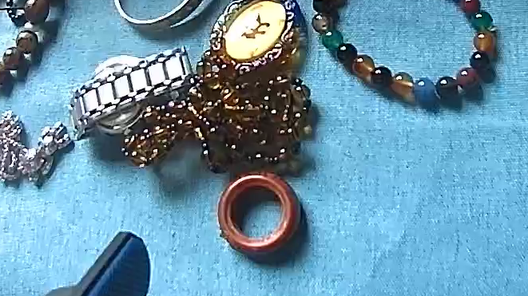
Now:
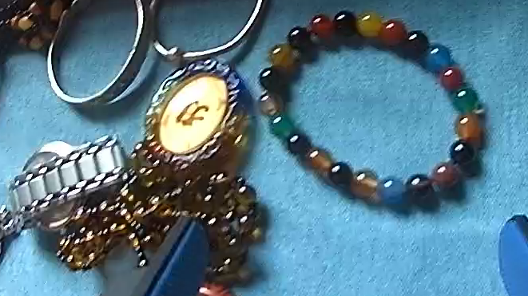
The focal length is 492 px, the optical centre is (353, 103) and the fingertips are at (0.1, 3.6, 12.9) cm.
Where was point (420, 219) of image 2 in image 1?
[447, 115]
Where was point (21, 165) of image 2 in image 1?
[87, 77]
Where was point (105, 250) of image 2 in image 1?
[169, 146]
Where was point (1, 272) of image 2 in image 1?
[49, 186]
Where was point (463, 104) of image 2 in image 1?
[480, 24]
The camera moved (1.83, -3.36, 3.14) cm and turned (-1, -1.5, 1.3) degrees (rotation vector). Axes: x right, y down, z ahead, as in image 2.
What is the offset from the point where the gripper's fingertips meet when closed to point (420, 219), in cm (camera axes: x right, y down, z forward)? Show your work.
Match in image 1: (447, 115)
Lens distortion: small
Corrected for the turn = (447, 115) rotated by (1, 1.5, -1.3) degrees = (461, 104)
Disparity in y = 104 − 219 = -115 px
Pixels from centre = 104 − 103 = 1 px
Depth = (focal length × move down − pixels from centre × move ahead) / disparity = (492 × (-3.36) − 1 × 3.14) / (-115) = (-1653.12 − 3.14) / (-115) = -1656.26 / (-115) = 14.4 cm
Right of the camera = (x − centre x) × depth / focal length = (420 − 353) × 14.4 / 492 = 2.0 cm
Down from the camera = (y − centre y) × depth / focal length = (219 − 103) × 14.4 / 492 = 3.4 cm
Offset = (right, down, depth) − fingertips = (2.0, 3.4, 14.4) − (0.1, 3.6, 12.9) = (1.9, -0.2, 1.5) cm
Would the fingertips close on that exact spot? maybe
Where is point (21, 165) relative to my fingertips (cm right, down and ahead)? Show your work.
Match in image 1: (87, 77)
Lens distortion: too large to triangulate
Depth by eye ≈ 16.1 cm
Right of the camera ≈ -13.1 cm
Down from the camera ≈ 2.5 cm
Offset = (right, down, depth) − fingertips = (-13.1, 2.5, 16.1) − (0.1, 3.6, 12.9) = (-13.2, -1.1, 3.2) cm
Would the fingertips close on that exact spot? no
